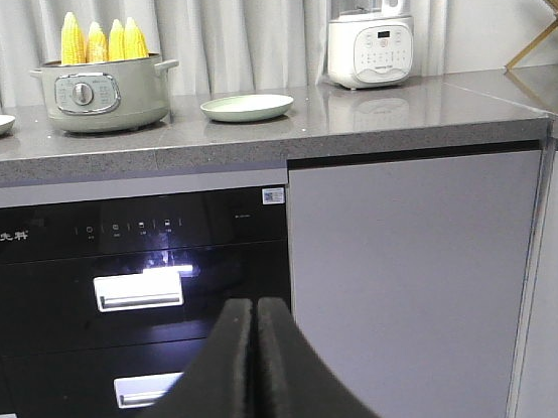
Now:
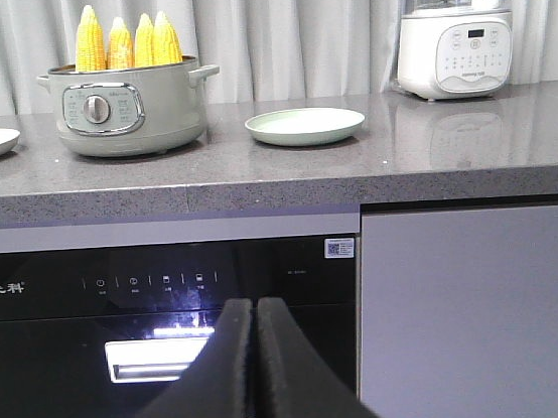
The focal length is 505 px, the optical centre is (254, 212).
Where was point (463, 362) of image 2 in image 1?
[370, 282]
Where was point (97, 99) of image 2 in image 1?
[82, 85]
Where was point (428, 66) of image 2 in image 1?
[348, 62]
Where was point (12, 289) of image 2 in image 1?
[18, 236]
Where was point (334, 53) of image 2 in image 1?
[277, 52]
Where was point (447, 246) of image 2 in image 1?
[351, 191]
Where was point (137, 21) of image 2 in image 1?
[110, 25]
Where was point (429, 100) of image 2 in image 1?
[351, 89]
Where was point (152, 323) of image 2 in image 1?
[131, 261]
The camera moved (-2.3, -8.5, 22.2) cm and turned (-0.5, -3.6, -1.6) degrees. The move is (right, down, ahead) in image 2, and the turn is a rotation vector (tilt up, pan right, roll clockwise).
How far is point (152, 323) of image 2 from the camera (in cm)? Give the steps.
Match in image 1: (131, 261)
Lens distortion: small
Corrected for the turn = (131, 261) rotated by (0.5, 3.6, 1.6) degrees = (163, 253)
Disparity in y = 253 − 323 = -70 px
Pixels from centre = 253 − 212 = 41 px
Depth = (focal length × move down − pixels from centre × move ahead) / disparity = (505 × (-8.5) − 41 × 22.2) / (-70) = (-4292.5 − 910.2) / (-70) = -5202.7 / (-70) = 74.3 cm
